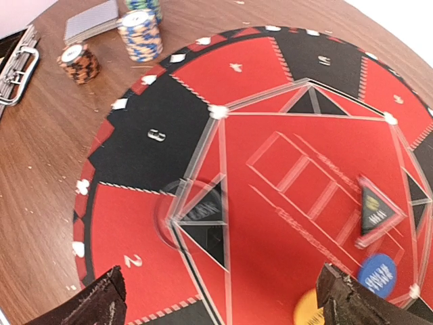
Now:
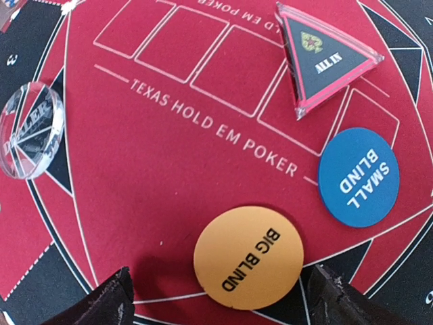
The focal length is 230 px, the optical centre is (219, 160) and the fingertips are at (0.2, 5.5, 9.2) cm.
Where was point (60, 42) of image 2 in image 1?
[214, 147]
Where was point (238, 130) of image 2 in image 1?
[329, 250]
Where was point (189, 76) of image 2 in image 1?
[310, 214]
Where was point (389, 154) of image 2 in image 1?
[394, 269]
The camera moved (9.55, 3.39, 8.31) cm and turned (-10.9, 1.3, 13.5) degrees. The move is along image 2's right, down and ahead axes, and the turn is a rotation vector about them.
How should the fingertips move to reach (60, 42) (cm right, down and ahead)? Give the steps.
Same point in image 1: (214, 147)
Lens distortion: too large to triangulate
Depth ~ 11.8 cm
Right of the camera ~ -11.0 cm
Down from the camera ~ -8.2 cm
Offset = (right, down, depth) - fingertips = (-11.0, -8.2, 11.8) - (0.2, 5.5, 9.2) = (-11.2, -13.7, 2.6) cm
Between the fingers? no
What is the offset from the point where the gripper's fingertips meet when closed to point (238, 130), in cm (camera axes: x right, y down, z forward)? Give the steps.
Same point in image 1: (329, 250)
Lens distortion: too large to triangulate
Depth ~ 10.4 cm
Right of the camera = (x - centre x) * depth / focal length = (238 - 219) * 10.4 / 230 = 0.9 cm
Down from the camera = (y - centre y) * depth / focal length = (130 - 160) * 10.4 / 230 = -1.4 cm
Offset = (right, down, depth) - fingertips = (0.9, -1.4, 10.4) - (0.2, 5.5, 9.2) = (0.7, -6.9, 1.2) cm
Between the fingers? no
